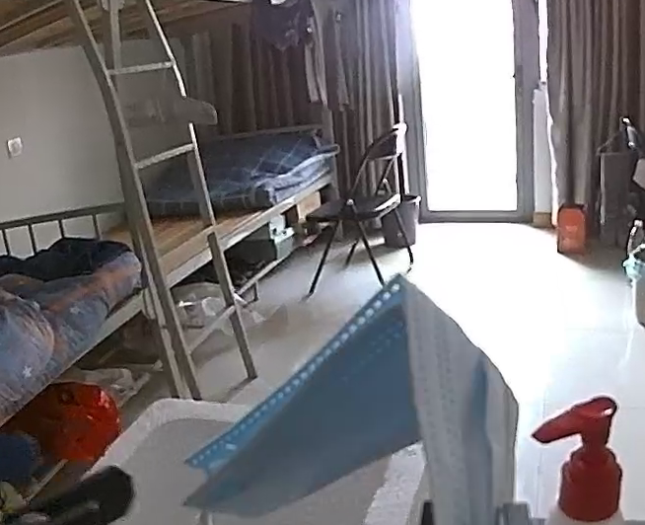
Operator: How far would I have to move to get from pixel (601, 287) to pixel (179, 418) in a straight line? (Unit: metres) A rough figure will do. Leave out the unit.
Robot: 2.7
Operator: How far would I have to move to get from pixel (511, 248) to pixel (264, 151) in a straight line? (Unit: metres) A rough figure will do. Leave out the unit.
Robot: 1.5
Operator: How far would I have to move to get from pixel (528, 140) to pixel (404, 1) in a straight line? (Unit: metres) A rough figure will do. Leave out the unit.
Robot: 1.2
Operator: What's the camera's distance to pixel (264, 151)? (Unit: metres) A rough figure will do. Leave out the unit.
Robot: 3.5
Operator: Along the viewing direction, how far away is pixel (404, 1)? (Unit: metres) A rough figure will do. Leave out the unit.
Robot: 3.5
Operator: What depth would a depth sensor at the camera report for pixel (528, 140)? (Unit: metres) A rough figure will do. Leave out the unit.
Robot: 3.6
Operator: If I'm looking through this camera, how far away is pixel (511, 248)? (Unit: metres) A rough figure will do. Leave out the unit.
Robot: 3.3
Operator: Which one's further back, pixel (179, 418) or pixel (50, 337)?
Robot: pixel (50, 337)
